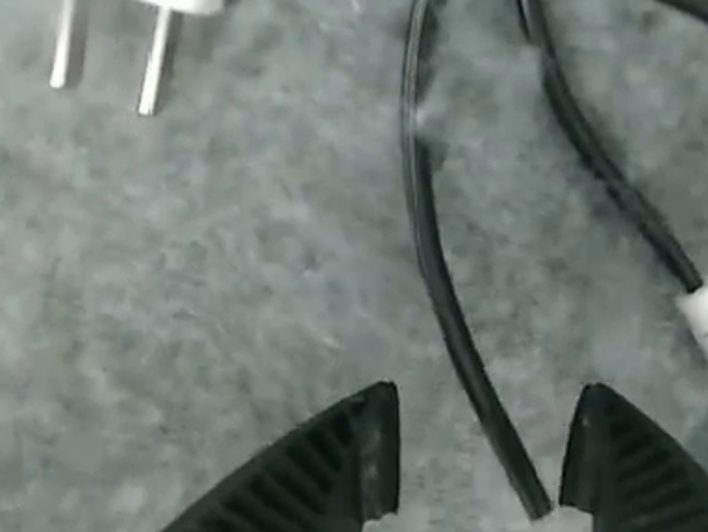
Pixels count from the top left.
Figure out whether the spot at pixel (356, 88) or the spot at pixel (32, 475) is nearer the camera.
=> Comparing the spot at pixel (32, 475) and the spot at pixel (356, 88), the smaller distance from the camera belongs to the spot at pixel (356, 88).
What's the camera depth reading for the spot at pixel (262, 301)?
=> The camera is separated from the spot at pixel (262, 301) by 152 millimeters.
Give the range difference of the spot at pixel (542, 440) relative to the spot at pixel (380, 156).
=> The spot at pixel (542, 440) is more remote from the camera than the spot at pixel (380, 156) by 23 millimeters.
